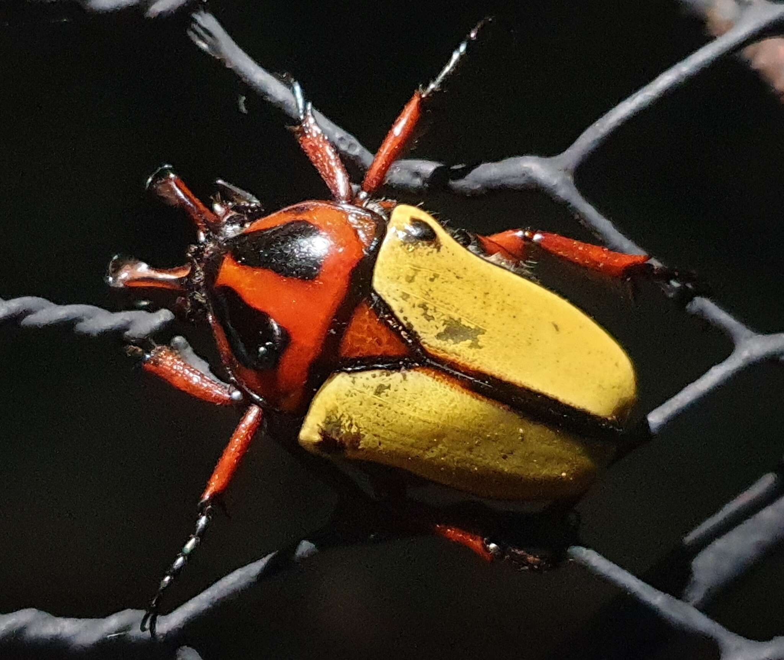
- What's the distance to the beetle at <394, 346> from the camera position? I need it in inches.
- The beetle at <394, 346> sits about 2.1 inches away.
